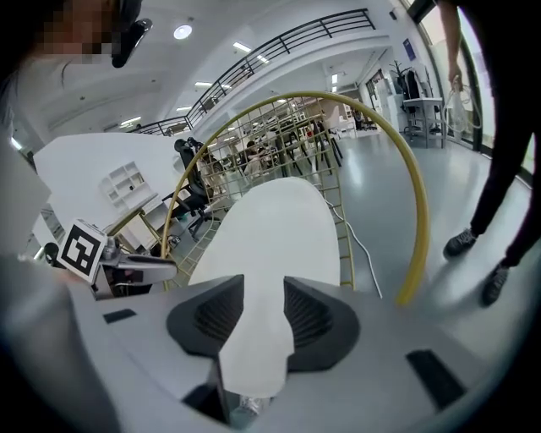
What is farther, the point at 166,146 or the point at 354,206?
the point at 166,146

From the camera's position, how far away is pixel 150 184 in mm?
2358

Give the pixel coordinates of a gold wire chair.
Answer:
(420, 223)

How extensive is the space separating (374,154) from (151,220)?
4.50 metres

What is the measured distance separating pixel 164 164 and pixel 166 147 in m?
0.55

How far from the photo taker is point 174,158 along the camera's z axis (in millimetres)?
2979

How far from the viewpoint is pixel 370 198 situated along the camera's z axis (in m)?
0.82

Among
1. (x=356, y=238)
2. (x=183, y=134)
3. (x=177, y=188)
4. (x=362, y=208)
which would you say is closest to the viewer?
(x=177, y=188)

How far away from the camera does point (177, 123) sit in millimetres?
4111

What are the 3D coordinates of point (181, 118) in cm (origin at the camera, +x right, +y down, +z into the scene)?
(-367.6, -429.5, 419.5)

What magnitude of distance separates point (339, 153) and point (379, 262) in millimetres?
1871

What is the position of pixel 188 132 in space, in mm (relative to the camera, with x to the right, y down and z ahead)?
(-3152, -3489, 4279)

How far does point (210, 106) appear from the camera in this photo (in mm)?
3751

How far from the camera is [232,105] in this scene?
3281mm

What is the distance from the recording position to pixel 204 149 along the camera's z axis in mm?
342

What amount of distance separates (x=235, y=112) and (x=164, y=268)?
495.4 centimetres

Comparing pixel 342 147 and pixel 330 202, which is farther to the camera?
pixel 342 147

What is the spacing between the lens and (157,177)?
253.3 centimetres
